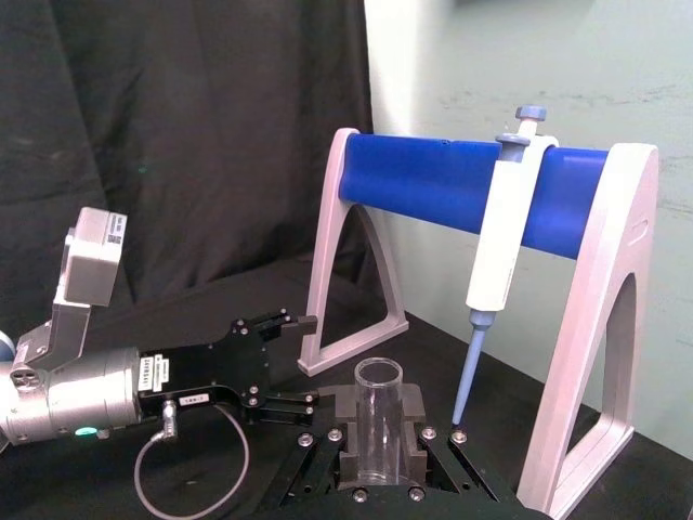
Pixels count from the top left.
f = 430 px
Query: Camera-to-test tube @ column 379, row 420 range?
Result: 14.1 cm
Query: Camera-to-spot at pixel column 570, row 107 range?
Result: 64.9 cm
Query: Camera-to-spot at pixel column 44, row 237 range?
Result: 61.5 cm
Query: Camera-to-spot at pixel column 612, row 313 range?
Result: 31.9 cm
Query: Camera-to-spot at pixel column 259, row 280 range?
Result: 76.8 cm
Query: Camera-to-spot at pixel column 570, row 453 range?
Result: 36.8 cm
